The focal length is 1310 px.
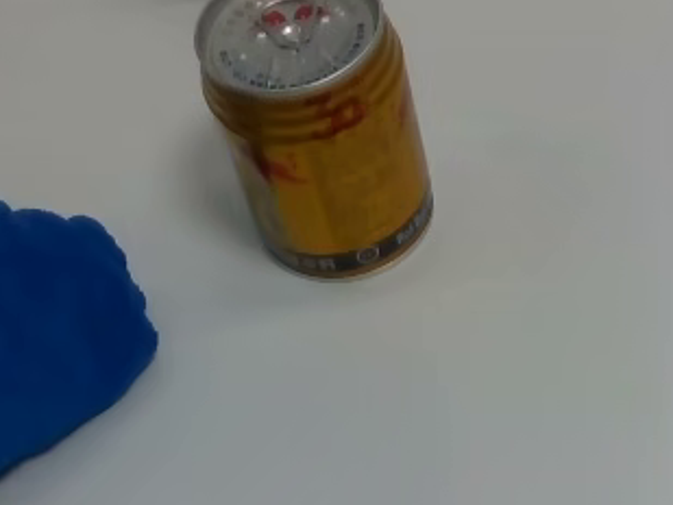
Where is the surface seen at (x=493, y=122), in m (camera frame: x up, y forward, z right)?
(0.051, 0.519, 0.062)

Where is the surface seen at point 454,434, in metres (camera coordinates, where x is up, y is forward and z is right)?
(-0.059, 0.426, 0.038)

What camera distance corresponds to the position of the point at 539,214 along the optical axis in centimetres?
48.4

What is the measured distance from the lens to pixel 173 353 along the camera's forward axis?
0.468 m

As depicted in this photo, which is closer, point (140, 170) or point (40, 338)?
point (40, 338)

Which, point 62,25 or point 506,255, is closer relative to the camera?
point 506,255

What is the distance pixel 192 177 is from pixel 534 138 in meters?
0.134

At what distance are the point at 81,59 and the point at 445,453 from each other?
0.260 metres

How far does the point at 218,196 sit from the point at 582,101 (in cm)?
14.7

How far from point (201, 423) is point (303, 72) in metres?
0.123

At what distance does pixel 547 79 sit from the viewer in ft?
1.740

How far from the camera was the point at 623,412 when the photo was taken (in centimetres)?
42.0

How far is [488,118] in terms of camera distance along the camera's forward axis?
0.522 metres

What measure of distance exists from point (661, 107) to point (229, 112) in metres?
0.182

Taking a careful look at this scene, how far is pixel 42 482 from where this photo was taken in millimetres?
440

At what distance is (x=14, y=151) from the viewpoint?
551mm

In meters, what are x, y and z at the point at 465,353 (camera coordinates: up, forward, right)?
(-0.035, 0.447, 0.044)

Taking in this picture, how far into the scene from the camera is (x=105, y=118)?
0.556 meters

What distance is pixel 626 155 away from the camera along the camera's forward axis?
496 millimetres

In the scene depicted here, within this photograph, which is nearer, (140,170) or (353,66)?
(353,66)

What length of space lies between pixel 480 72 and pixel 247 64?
0.149 metres
